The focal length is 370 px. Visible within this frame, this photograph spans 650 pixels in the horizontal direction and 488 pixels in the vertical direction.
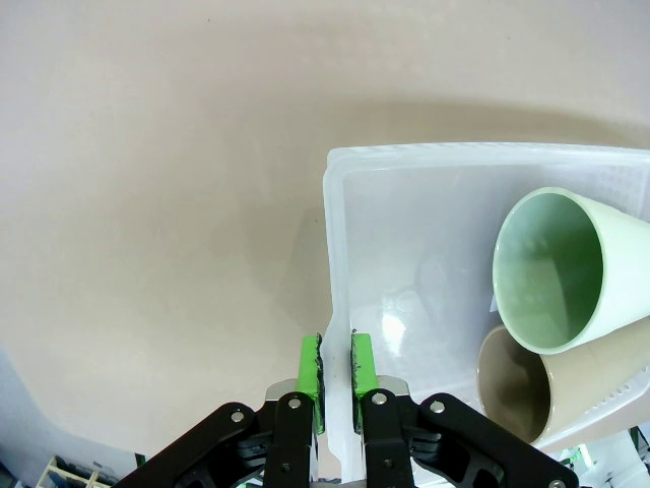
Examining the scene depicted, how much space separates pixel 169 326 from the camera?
25.8 centimetres

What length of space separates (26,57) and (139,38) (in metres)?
0.093

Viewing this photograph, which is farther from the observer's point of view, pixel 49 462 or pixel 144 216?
pixel 49 462

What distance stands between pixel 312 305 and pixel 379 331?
0.220 feet

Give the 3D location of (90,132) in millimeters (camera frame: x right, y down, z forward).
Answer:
(-145, -76, 197)

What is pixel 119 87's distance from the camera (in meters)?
0.191

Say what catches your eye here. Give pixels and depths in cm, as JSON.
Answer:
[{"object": "mint cup", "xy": [554, 268], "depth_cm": 18.2}]

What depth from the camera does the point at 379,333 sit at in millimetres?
212

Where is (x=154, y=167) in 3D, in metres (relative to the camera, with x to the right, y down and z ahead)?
(-0.101, -0.053, 0.211)

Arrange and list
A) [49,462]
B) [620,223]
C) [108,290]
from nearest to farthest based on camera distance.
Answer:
[620,223], [108,290], [49,462]

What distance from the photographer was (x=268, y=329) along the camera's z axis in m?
0.270

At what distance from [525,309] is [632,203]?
5.18 inches

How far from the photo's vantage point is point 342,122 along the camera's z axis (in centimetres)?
21.4

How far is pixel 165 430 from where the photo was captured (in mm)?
316

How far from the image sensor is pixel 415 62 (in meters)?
0.200

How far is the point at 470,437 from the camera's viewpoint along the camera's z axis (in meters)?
0.086

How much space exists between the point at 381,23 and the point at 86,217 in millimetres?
226

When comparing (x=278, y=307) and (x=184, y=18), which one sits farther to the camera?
(x=278, y=307)
